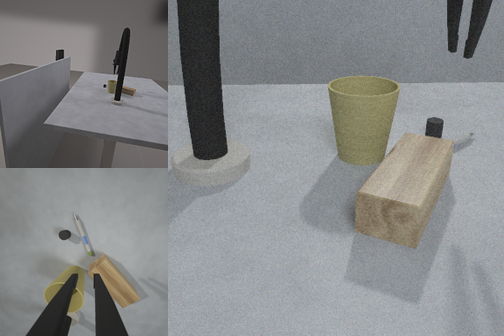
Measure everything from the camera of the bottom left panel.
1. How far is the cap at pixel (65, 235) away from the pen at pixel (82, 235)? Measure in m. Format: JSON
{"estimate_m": 0.043}
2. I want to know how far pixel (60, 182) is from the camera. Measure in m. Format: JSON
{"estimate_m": 0.191}
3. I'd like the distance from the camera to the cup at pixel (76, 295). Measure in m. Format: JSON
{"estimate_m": 0.225}
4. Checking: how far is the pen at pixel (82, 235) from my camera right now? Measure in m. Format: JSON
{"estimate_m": 0.211}
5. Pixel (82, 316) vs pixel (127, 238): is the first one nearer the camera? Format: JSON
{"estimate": false}
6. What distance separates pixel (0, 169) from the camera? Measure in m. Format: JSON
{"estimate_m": 0.205}
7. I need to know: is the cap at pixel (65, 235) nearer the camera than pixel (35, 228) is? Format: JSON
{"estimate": true}
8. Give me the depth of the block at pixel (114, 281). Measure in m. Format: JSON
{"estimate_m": 0.201}
